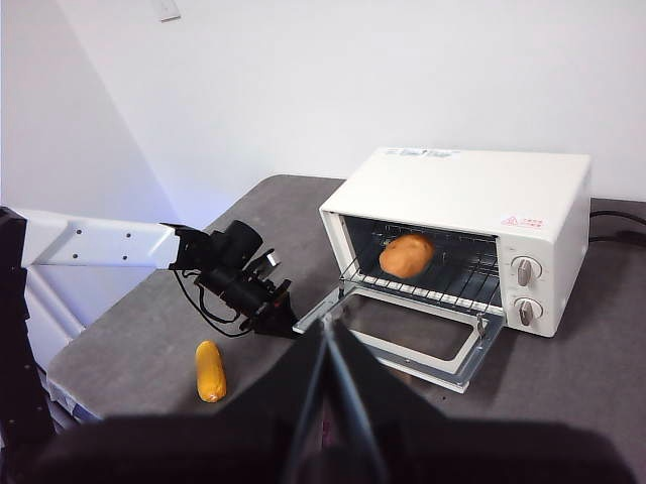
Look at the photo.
the orange-brown potato width (real) ... 3 inches.
depth at the orange-brown potato ... 28 inches.
